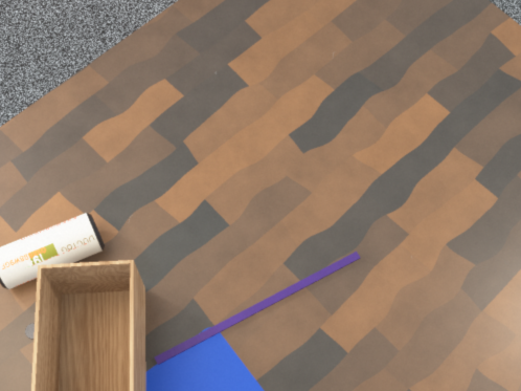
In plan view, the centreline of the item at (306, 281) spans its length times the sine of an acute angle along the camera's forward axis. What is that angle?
28°.

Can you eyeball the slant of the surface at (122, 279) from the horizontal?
90°.

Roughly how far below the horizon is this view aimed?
66°.

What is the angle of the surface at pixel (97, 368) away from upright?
90°.

